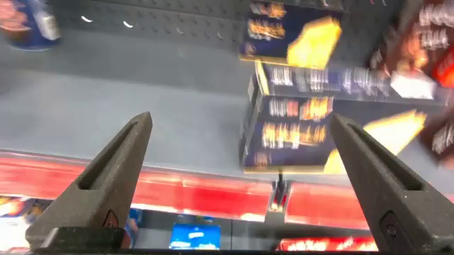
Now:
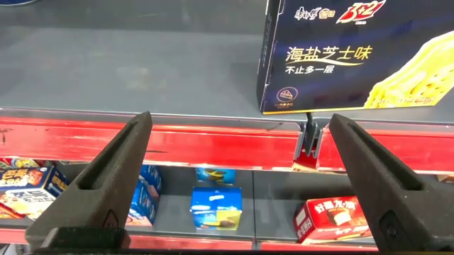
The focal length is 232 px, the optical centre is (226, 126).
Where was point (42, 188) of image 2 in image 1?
[22, 218]
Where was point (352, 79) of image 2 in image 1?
[313, 152]
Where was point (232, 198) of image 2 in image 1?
[211, 235]
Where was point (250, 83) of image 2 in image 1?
[234, 143]
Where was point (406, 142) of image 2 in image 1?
[355, 202]
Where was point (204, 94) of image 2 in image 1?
[195, 151]
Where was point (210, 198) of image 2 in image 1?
[190, 236]
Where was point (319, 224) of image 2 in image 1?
out of view
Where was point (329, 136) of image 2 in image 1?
[296, 192]
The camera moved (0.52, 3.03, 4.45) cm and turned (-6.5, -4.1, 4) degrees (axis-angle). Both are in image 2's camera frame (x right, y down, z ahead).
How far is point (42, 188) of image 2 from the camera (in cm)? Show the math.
Same point in image 1: (22, 218)
Lens distortion: small
With the camera's turn undone = (22, 218) rotated by (6.5, 4.1, -4) degrees = (62, 197)
Disparity in x = 62 - 42 = 20 px
Pixels from centre = 62 - 226 = -164 px
Depth = (focal length * move right - pixels from centre * move ahead) / disparity = (232 * 0.52 - (-164) * 4.45) / 20 = (120.64 - (-729.8)) / 20 = 850.44 / 20 = 42.5 cm
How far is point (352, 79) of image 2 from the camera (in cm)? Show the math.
Same point in image 1: (313, 152)
Lens distortion: small
With the camera's turn undone = (313, 152) rotated by (6.5, 4.1, -4) degrees = (333, 119)
Disparity in y = 119 - 79 = 40 px
Pixels from centre = 119 - 126 = -7 px
Depth = (focal length * move down - pixels from centre * move ahead) / disparity = (232 * 3.03 - (-7) * 4.45) / 40 = (702.96 - (-31.15)) / 40 = 734.11 / 40 = 18.4 cm
